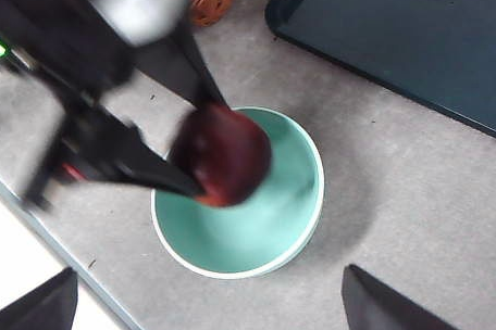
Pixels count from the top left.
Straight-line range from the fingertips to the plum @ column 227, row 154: 5.6 inches.
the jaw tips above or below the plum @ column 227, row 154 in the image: Below.
